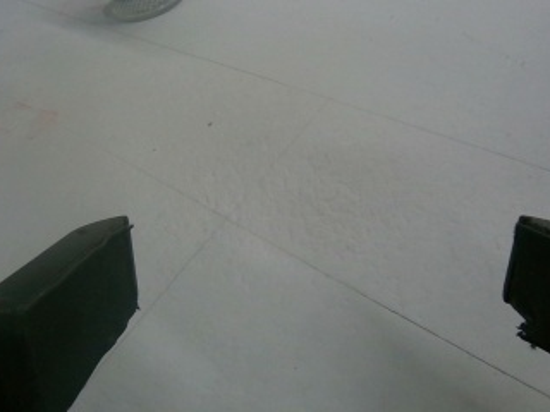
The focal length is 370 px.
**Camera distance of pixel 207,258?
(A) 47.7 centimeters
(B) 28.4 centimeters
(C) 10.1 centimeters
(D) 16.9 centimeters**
D

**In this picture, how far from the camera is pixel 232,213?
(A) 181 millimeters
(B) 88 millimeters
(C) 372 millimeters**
A

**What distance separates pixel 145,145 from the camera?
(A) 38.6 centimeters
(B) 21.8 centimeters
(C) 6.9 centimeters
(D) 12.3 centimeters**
B

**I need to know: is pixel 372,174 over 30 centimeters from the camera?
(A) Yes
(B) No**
B

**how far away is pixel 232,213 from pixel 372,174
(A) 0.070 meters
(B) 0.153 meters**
A

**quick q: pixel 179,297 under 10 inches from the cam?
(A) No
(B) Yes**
B

